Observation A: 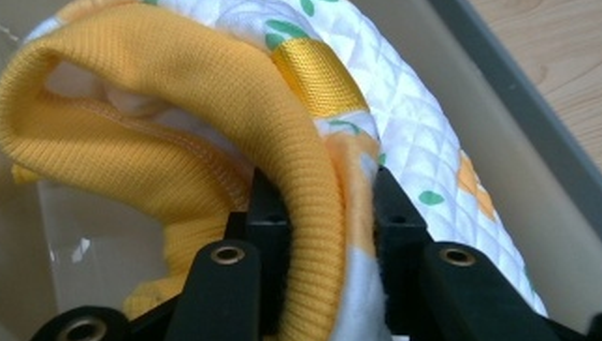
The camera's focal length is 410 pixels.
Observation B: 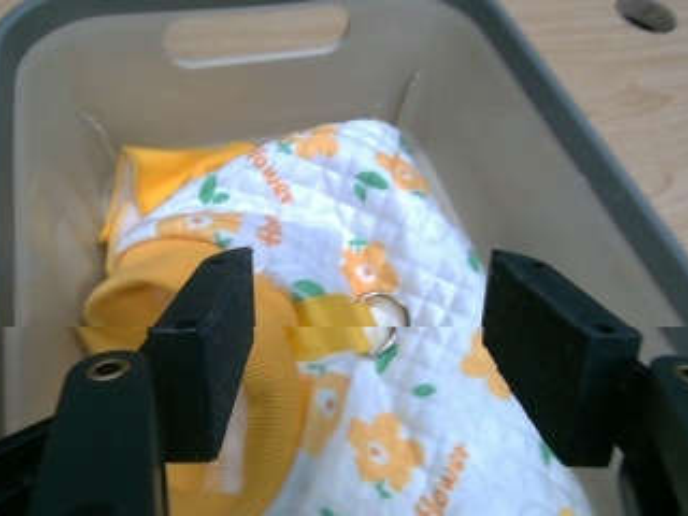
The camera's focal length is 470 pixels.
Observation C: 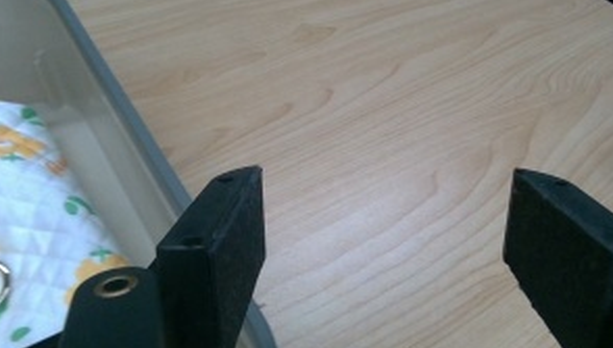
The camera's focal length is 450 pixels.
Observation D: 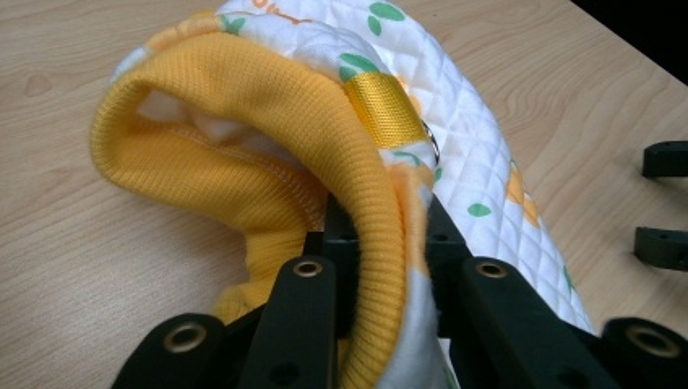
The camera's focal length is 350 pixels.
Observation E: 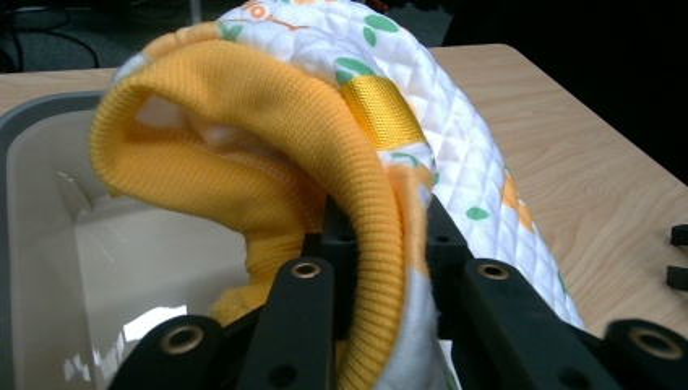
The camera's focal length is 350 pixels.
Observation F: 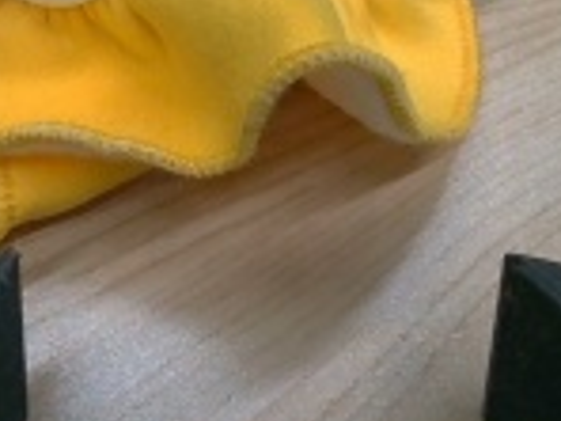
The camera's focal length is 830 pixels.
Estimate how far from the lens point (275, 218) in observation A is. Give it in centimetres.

Looks like 8.3 centimeters.

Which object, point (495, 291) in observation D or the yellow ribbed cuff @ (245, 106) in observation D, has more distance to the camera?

The farther one is the yellow ribbed cuff @ (245, 106) in observation D.

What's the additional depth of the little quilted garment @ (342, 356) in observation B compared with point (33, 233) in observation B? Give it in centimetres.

The little quilted garment @ (342, 356) in observation B sits 2.8 centimeters further back.

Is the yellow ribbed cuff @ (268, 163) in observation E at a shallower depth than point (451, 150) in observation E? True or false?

True.

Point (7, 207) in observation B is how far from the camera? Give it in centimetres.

Roughly 12.3 centimeters.

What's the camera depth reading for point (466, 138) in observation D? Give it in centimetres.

Close to 14.2 centimeters.

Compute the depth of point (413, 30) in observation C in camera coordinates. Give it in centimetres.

Roughly 37.7 centimeters from the viewpoint.

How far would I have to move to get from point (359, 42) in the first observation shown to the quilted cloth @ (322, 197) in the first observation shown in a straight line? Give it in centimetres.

Somewhere around 8.3 centimeters.

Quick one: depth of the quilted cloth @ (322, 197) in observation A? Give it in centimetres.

Its depth is about 8.3 centimeters.

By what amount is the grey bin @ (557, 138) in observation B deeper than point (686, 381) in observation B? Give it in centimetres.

11.3 centimeters farther.

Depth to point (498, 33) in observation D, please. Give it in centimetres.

That's 28.2 centimeters.

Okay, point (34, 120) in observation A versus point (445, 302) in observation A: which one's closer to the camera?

Looks like point (445, 302) in observation A.

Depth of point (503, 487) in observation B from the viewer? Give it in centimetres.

About 16.4 centimeters.

